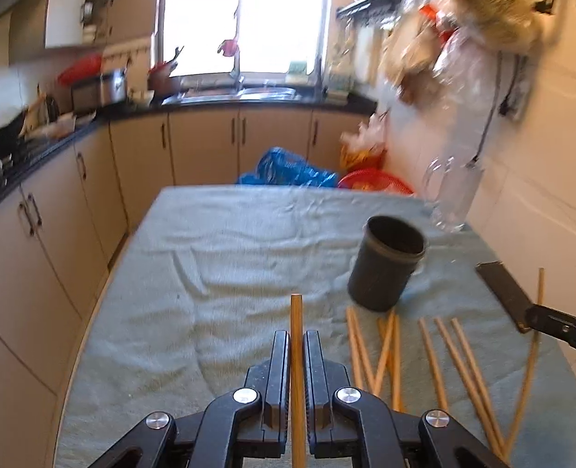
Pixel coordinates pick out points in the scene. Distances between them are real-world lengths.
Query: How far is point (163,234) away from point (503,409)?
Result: About 0.569 m apart.
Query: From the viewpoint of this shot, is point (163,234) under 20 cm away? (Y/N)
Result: N
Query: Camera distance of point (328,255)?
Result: I'd say 0.442 m.
